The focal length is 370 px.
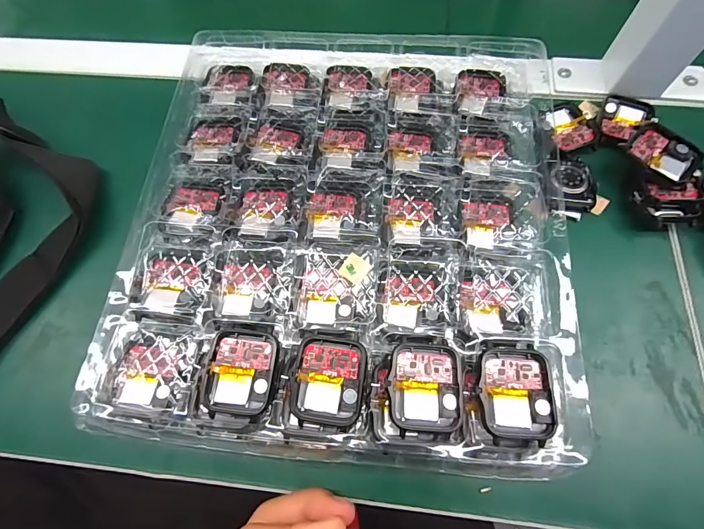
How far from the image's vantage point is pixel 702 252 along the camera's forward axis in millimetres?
254

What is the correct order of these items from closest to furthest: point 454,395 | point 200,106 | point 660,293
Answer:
point 454,395
point 660,293
point 200,106

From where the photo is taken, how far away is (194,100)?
11.05 inches

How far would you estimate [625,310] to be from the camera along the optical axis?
239mm

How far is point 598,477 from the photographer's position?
203mm

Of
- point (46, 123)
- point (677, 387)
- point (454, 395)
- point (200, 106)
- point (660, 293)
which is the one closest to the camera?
point (454, 395)

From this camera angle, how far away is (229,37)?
29.8cm

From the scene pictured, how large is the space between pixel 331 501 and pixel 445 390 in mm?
79

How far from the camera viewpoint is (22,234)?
0.278m

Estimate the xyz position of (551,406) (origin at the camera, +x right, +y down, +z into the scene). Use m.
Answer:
(0.100, 0.071, 0.188)

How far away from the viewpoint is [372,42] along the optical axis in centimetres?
28.9

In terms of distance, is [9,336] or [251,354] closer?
[251,354]

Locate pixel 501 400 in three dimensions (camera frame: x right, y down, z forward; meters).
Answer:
(0.077, 0.070, 0.193)

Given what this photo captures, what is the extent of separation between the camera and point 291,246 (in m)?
0.234

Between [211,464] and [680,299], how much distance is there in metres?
0.310

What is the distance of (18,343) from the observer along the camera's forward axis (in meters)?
0.245

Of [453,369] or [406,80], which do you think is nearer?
[453,369]

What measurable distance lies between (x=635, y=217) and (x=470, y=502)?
0.214 meters

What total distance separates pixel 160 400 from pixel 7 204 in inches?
7.85

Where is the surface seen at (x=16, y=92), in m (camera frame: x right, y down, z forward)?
(-0.307, -0.157, 0.342)

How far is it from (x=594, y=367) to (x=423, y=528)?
0.257 metres

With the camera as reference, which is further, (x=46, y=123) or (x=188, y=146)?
(x=46, y=123)

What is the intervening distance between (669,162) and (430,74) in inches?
6.84
